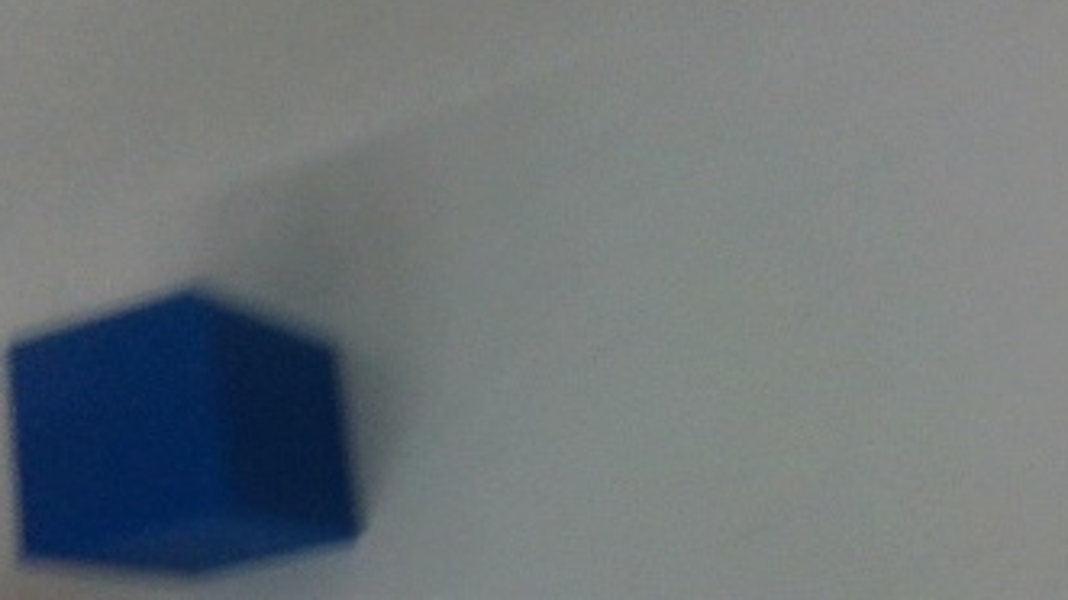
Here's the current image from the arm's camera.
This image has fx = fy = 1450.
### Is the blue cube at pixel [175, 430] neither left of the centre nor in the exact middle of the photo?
no

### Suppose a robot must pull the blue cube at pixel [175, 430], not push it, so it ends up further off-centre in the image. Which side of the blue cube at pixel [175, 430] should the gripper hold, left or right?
left

